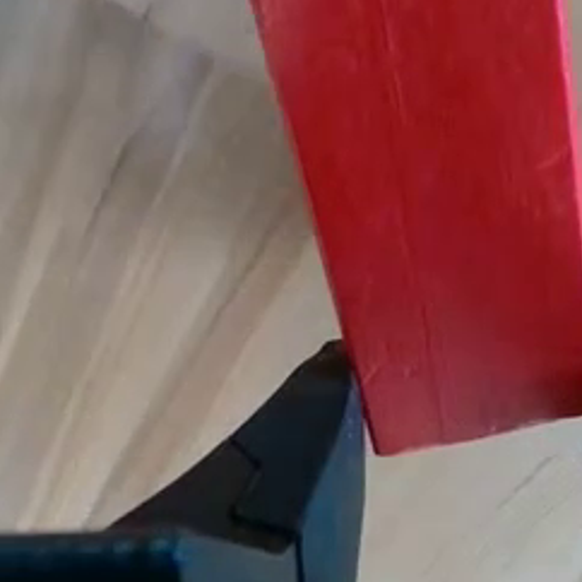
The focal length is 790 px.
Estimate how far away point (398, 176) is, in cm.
8.6
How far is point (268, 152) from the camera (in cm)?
11.8
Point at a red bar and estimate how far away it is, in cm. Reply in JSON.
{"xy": [410, 15], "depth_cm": 8.0}
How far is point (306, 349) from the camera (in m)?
0.131
